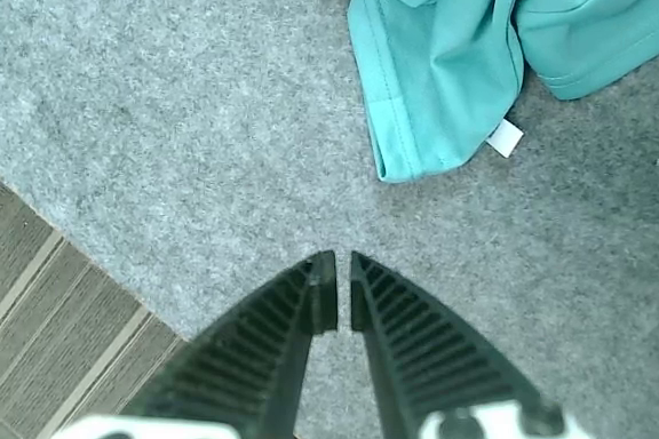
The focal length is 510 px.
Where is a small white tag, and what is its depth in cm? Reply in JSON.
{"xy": [507, 136], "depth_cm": 23.4}
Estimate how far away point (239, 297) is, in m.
0.278
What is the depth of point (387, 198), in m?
0.259
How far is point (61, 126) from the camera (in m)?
0.277
